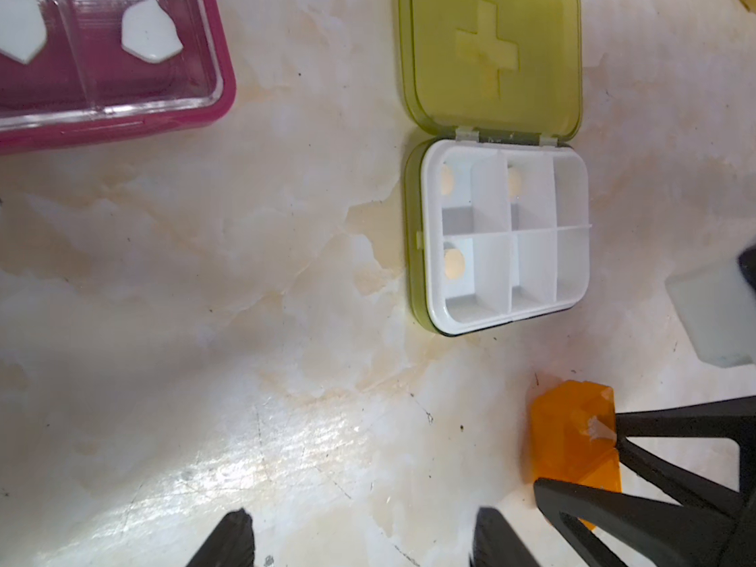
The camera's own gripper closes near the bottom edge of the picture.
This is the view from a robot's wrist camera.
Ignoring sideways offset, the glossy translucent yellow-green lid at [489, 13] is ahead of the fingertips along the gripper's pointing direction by 15.0 centimeters.
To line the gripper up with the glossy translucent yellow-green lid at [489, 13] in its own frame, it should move 5.5 centimeters right and 9.8 centimeters up.
